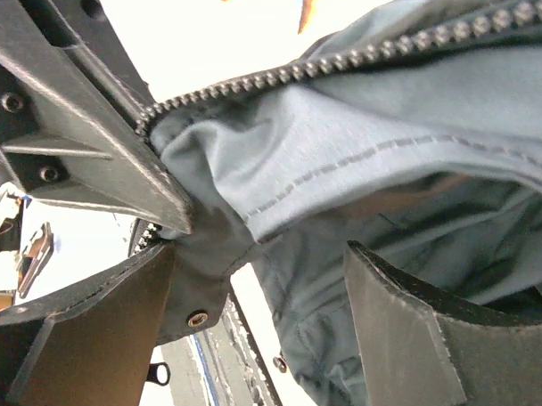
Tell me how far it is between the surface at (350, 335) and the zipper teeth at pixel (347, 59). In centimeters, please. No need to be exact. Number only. 21
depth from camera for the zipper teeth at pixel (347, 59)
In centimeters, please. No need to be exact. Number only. 8
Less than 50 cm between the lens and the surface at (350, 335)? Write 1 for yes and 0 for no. 1
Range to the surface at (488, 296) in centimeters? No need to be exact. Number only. 18
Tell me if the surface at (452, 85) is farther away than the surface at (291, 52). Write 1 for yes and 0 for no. 0
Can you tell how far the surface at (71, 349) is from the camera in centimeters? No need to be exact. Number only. 7
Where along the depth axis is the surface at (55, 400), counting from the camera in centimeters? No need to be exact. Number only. 7
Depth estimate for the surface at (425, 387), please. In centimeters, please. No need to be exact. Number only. 7
